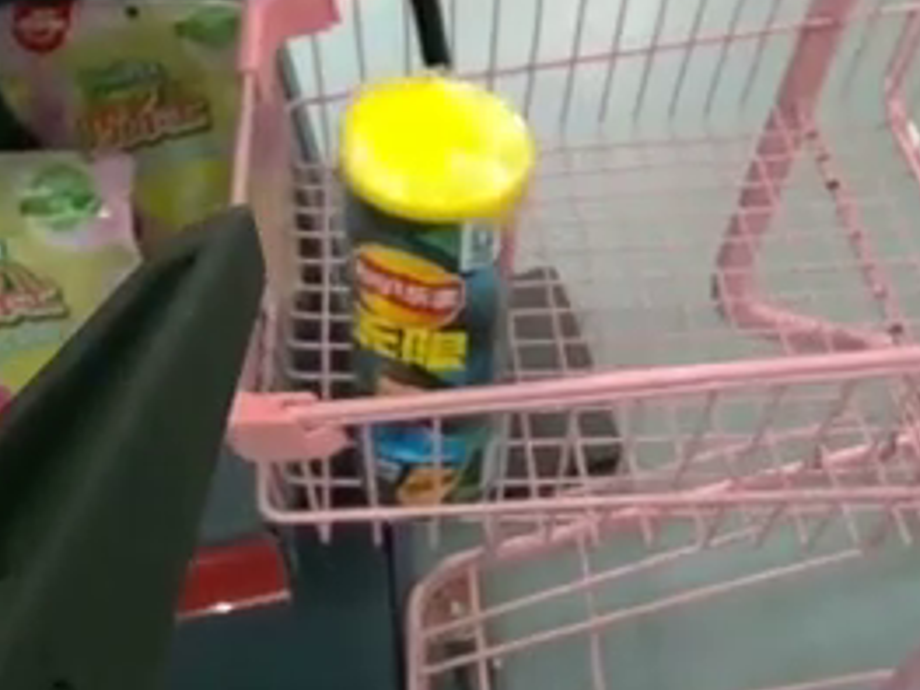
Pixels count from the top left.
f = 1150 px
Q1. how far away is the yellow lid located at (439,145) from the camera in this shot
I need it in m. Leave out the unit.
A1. 0.399

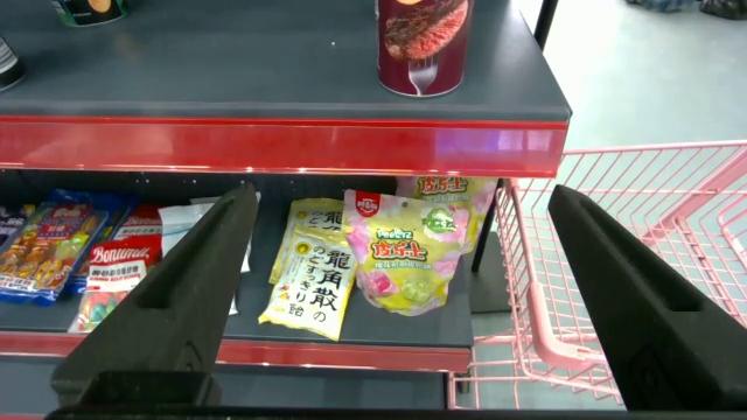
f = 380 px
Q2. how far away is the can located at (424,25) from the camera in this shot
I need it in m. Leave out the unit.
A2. 0.241

